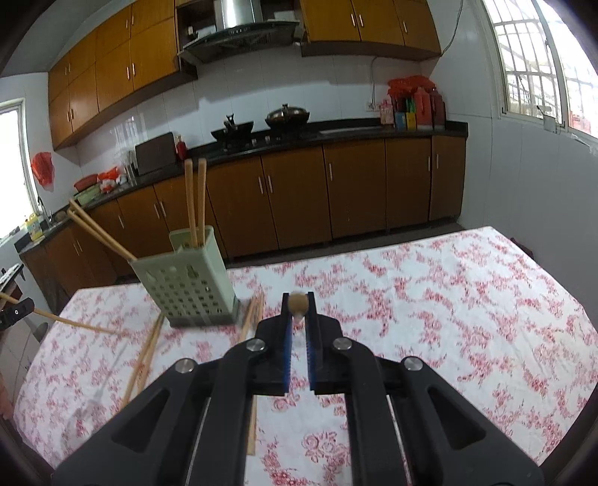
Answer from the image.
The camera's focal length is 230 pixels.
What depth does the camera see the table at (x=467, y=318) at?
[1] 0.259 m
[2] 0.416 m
[1]
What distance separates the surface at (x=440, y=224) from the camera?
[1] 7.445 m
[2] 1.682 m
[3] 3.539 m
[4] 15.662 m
[2]
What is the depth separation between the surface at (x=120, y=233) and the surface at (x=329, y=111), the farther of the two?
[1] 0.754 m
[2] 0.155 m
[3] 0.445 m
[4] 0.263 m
[4]
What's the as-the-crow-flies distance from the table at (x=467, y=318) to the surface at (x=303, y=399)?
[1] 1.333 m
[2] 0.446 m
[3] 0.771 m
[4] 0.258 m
[4]
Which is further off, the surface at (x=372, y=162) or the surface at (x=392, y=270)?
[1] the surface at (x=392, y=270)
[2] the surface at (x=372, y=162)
[2]
